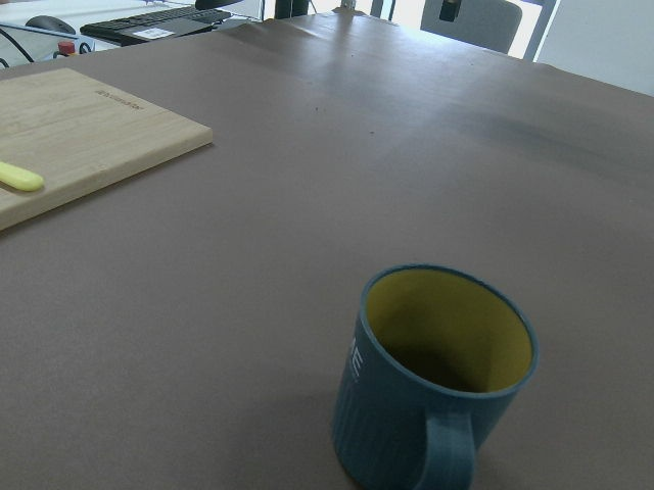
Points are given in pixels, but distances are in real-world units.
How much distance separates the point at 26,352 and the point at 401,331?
8.58 inches

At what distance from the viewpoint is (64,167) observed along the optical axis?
0.410 m

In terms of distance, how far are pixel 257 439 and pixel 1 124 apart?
0.405m

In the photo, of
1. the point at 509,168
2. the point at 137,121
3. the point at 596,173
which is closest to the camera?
the point at 137,121

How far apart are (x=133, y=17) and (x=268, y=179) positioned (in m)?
0.836

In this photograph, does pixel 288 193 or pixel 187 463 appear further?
pixel 288 193

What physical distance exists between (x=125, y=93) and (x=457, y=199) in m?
0.406

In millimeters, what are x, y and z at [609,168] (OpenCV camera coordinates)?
(403, -113, 678)

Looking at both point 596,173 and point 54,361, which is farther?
point 596,173

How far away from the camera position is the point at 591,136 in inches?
30.90

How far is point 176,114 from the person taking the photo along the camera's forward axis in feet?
1.763

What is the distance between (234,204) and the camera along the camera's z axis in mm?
439

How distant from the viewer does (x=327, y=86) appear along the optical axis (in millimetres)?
760

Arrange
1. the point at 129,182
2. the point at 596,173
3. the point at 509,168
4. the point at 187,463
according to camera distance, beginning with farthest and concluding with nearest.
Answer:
the point at 596,173 > the point at 509,168 > the point at 129,182 > the point at 187,463

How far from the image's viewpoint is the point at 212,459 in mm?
244

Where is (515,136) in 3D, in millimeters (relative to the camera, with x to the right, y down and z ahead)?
(285, -170, 722)

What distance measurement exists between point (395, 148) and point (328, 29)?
626 mm

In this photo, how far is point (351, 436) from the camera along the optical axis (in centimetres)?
23.4

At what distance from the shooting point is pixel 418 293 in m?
0.254

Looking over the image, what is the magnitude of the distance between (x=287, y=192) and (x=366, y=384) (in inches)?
11.63

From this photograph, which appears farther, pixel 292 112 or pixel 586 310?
pixel 292 112

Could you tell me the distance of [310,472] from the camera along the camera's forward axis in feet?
0.809

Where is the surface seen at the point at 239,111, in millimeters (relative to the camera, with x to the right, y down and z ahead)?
(-115, -178, 620)
